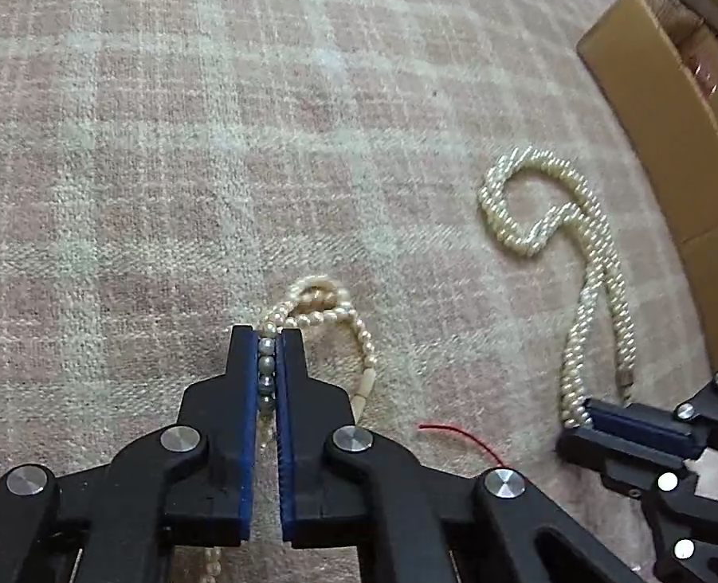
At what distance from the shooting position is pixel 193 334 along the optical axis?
0.423 ft

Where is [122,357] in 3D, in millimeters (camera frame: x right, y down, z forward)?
(-61, 19, 119)

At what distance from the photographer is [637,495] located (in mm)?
152

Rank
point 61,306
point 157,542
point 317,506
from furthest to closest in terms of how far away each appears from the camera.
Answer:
point 61,306 → point 317,506 → point 157,542

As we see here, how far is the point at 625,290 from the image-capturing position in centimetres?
22.2

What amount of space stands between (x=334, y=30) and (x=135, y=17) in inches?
3.28

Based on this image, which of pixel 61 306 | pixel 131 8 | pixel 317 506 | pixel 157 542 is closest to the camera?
pixel 157 542

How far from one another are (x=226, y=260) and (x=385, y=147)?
0.076 m

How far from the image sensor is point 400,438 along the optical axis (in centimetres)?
14.8

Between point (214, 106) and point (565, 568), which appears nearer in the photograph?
point (565, 568)

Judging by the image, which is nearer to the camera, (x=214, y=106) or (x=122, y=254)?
(x=122, y=254)

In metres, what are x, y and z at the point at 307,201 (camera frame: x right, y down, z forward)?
(-0.016, -0.029, 0.157)

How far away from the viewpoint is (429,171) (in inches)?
7.22

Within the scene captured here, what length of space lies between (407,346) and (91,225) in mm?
104

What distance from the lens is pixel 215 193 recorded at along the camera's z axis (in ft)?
0.468

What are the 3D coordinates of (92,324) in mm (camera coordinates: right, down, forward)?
(-70, 11, 117)

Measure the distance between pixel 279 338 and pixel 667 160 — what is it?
0.263 m

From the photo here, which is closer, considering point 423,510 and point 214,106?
point 423,510

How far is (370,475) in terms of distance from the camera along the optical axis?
81 mm

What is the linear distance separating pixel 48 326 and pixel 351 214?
0.331 ft

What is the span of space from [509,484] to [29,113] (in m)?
0.160

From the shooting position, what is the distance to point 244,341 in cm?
11.7

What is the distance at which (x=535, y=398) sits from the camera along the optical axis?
0.177 m
